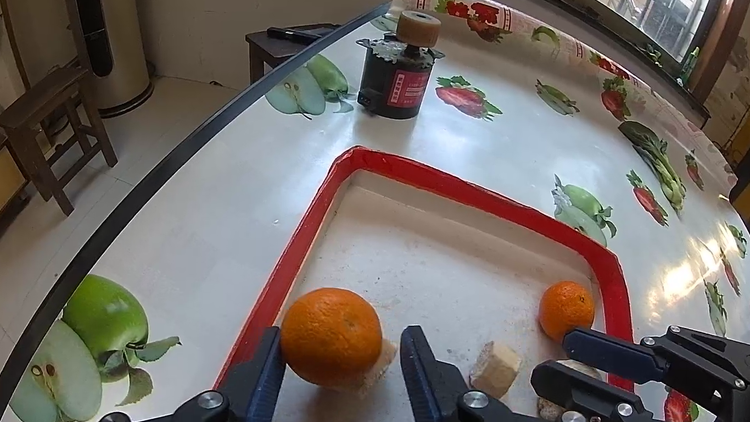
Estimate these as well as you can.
If fog creeps into the image from the bottom edge, which of the orange at <330, 337> or the cork-coloured wheel is swallowed first? the orange
If a sonar at the camera pinged, whose echo would come back last, the cork-coloured wheel or the orange at <330, 337>? the cork-coloured wheel
Suppose the gripper picks items starting from the bottom of the frame and working up. Which of the orange at <330, 337> or the cork-coloured wheel does it pick second? the cork-coloured wheel
